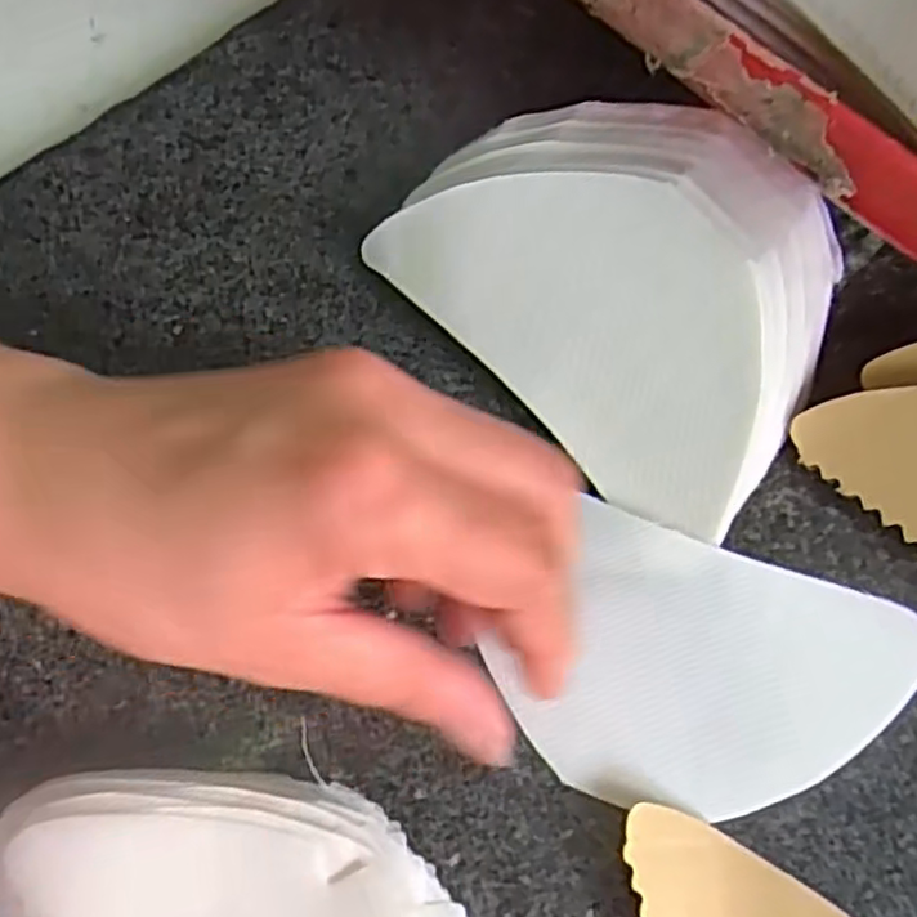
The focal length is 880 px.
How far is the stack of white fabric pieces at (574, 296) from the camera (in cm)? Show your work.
Edge pixels: (440, 162), (763, 479)
True size ≈ 14.3 cm
Apparent size = √((763 − 440)² + (479 − 162)²) = 453 px
Distance from the camera = focal length × true size / apparent size = 880 × 14.3 / 453 = 27.8 cm
